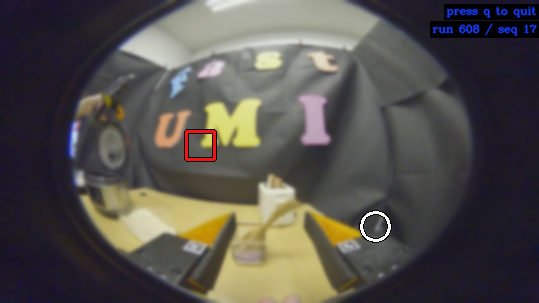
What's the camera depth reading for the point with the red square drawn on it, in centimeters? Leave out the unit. 75
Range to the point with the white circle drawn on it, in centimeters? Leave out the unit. 55
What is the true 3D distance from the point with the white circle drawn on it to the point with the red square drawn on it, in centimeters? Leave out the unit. 118
